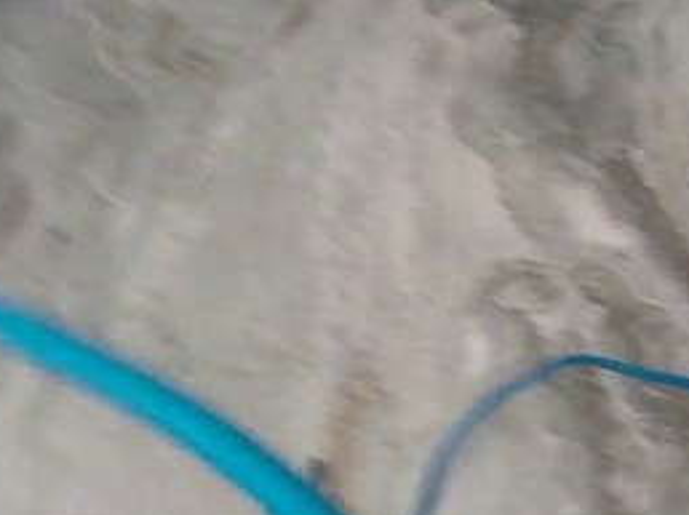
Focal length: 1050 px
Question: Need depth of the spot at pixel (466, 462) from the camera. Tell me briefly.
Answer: Close to 30 centimeters.

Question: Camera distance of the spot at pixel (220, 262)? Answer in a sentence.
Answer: I'd say 39 centimeters.

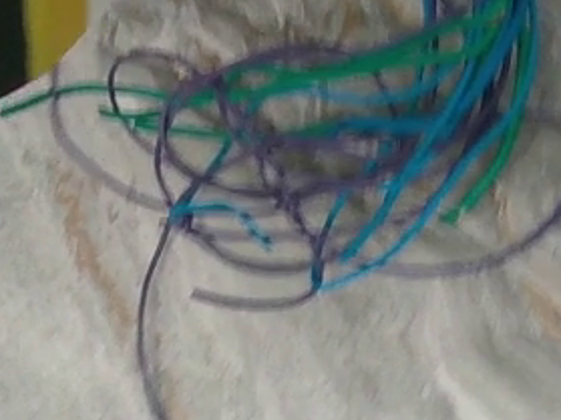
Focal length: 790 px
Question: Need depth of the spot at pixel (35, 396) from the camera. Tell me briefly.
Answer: Close to 28 centimeters.

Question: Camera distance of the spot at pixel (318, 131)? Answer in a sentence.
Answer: I'd say 24 centimeters.

